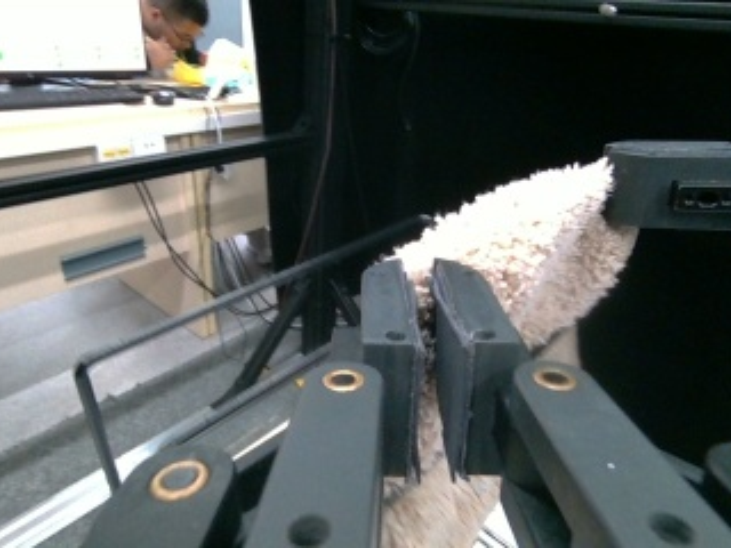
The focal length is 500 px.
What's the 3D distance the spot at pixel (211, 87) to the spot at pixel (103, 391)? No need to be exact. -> roughly 37 inches
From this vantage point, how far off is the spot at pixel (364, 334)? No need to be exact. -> That's 3 inches.
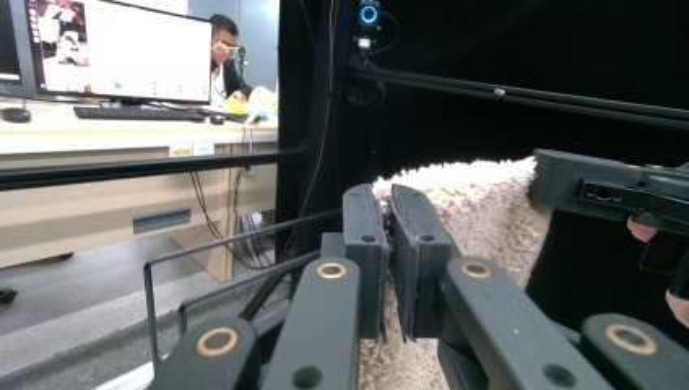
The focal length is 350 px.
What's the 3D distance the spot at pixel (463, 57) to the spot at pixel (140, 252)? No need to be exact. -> roughly 69 inches
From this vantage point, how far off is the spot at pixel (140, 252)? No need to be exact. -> That's 71 inches.
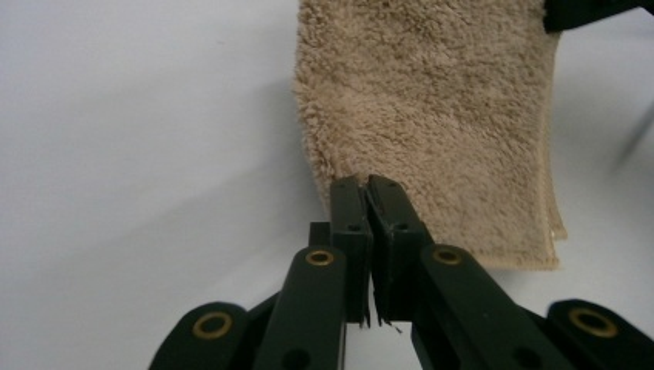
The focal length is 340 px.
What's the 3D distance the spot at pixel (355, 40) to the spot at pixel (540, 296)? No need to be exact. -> roughly 6 inches
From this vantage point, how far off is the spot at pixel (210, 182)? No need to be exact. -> That's 6 inches.
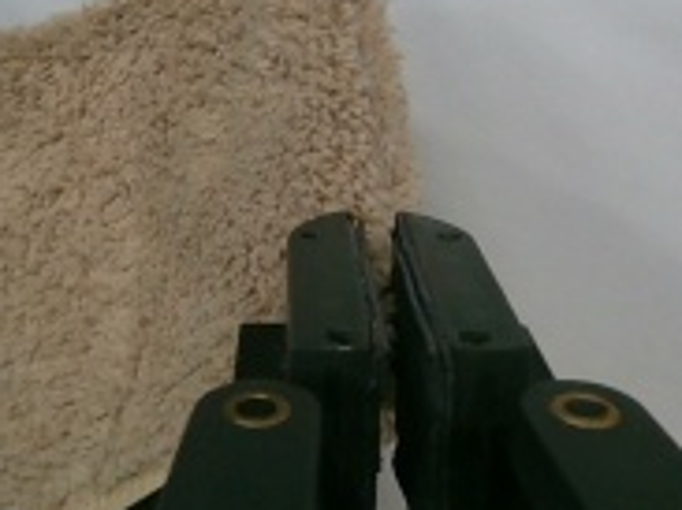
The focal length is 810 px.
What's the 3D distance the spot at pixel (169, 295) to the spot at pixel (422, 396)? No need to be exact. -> roughly 4 inches
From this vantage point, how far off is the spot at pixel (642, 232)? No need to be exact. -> That's 7 inches.
